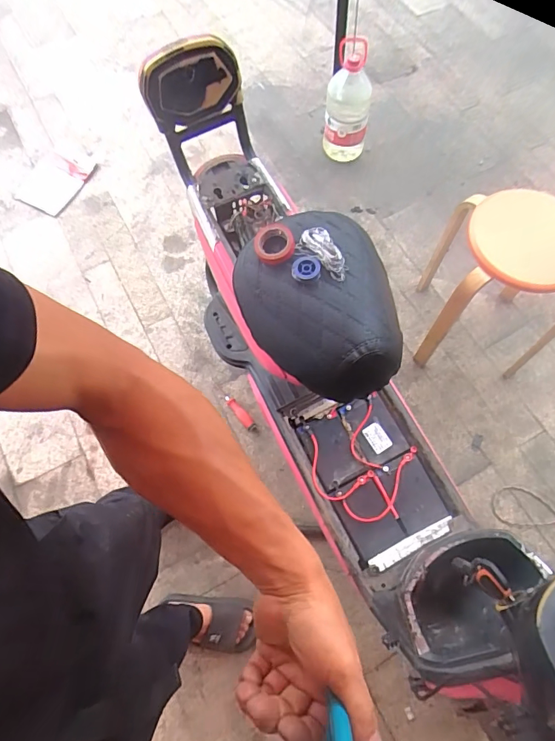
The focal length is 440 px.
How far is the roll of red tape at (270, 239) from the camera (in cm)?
64.8
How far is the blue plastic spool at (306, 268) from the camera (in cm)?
63.1
